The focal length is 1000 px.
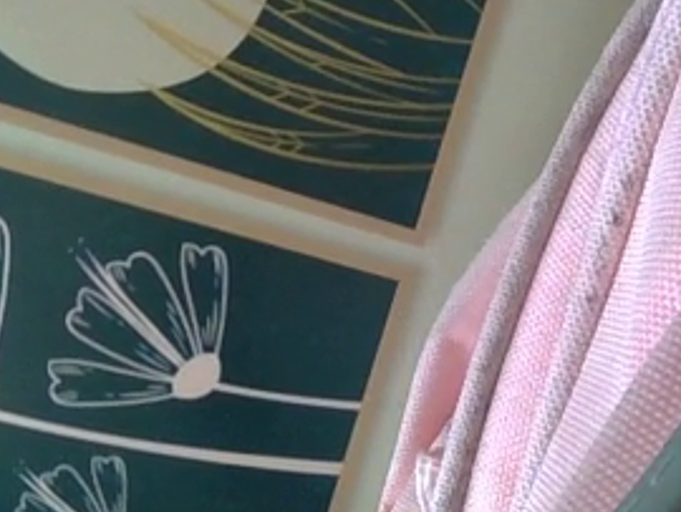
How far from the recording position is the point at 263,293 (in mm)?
783

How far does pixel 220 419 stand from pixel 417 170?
250 mm

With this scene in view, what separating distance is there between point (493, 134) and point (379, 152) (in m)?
0.094

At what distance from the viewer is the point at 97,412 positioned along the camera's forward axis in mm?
766

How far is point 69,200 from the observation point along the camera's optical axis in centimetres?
74.4

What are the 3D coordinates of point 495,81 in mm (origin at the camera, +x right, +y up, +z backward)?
(125, 138, -799)

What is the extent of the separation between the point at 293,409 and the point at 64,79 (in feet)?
0.979

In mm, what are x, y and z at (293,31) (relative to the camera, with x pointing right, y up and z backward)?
(-33, 166, -765)

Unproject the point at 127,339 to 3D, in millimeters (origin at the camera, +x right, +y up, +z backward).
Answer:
(-158, -64, -764)

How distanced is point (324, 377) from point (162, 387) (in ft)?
0.411

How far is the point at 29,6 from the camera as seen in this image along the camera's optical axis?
72.1 centimetres

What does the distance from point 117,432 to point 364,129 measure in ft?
0.982

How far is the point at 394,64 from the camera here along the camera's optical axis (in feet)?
2.572

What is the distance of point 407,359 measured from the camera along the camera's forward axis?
31.93 inches

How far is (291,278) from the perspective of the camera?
0.786m

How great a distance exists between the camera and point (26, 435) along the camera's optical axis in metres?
0.756

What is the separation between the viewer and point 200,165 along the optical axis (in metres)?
0.761
